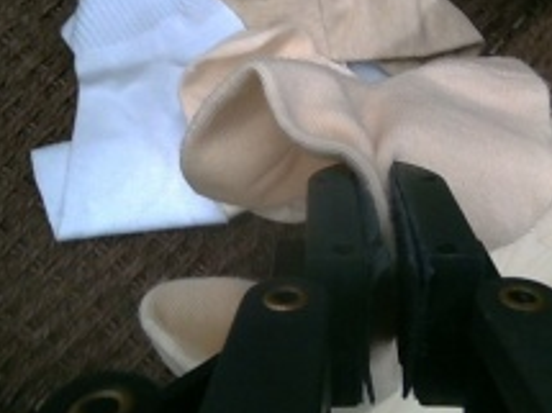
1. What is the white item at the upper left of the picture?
It looks like a white sock with a ribbed cuff.
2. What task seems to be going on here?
A beige sock seems to be getting picked up from a small pile, perhaps to sort or fold it.
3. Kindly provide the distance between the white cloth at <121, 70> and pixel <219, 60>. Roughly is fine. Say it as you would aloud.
Six centimetres
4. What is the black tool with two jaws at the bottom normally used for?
It is used for gripping and holding things.
